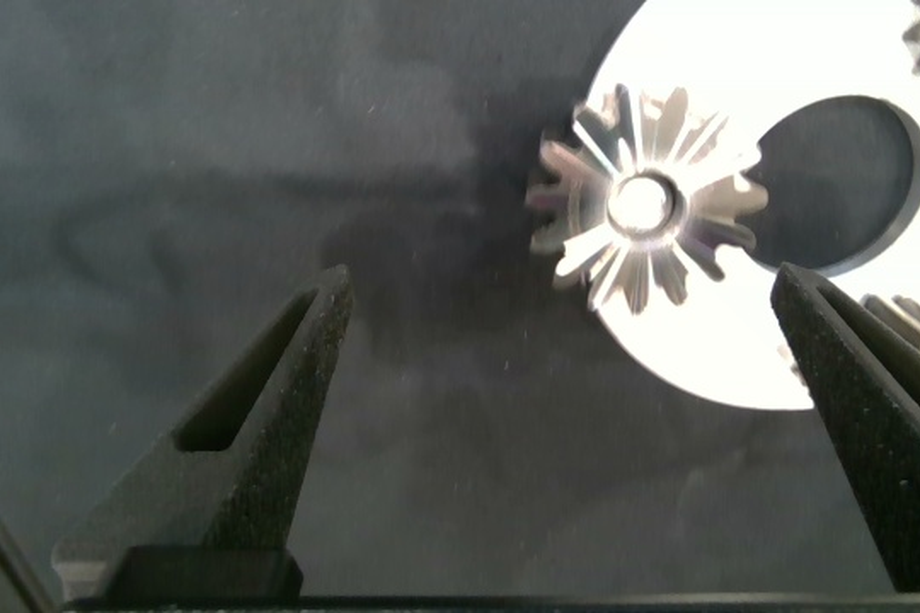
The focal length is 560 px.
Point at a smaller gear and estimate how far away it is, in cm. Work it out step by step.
Location: (649, 194)
Endpoints: (558, 283), (726, 116)
Size in the image = √((726 - 558)² + (283 - 116)²) = 237 px
Physical size ≈ 4.8 cm
Distance = focal length × physical size / size in the image = 560 × 4.8 / 237 = 11.3 cm
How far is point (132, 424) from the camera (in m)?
0.201
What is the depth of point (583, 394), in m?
0.186
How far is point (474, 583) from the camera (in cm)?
23.3
